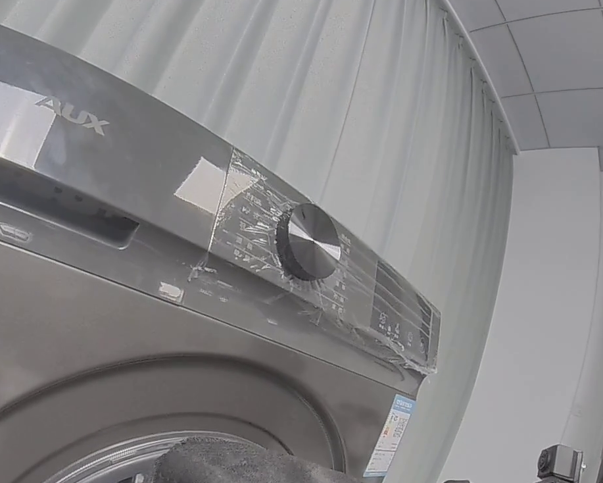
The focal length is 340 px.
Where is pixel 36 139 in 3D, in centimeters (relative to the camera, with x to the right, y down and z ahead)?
(-13.3, -6.3, 14.7)

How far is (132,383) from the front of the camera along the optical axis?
0.189m

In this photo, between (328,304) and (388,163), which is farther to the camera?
(388,163)

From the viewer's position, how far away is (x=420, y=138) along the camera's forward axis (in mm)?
1584

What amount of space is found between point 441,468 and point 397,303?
7.977ft

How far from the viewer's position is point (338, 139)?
3.861 feet

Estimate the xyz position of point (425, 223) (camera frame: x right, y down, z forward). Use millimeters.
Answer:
(561, -95, 1593)

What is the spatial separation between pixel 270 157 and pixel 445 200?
3.675 ft

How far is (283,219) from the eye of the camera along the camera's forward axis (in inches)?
10.32

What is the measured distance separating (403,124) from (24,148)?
1.517 m

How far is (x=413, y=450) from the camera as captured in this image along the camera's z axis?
68.17 inches

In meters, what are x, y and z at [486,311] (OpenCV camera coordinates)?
(1.315, 0.419, 2.325)

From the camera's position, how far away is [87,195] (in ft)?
0.533

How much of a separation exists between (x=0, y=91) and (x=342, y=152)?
110.8 cm

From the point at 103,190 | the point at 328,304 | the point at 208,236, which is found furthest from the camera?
the point at 328,304

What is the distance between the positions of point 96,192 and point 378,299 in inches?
11.01

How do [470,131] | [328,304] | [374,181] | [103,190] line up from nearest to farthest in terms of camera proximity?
[103,190], [328,304], [374,181], [470,131]

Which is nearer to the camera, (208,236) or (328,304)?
(208,236)

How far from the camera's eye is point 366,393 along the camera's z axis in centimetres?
35.0

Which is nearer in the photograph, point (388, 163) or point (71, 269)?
point (71, 269)

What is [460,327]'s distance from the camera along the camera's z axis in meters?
1.977

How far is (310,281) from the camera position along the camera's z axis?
0.909 ft

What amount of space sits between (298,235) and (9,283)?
19.4cm
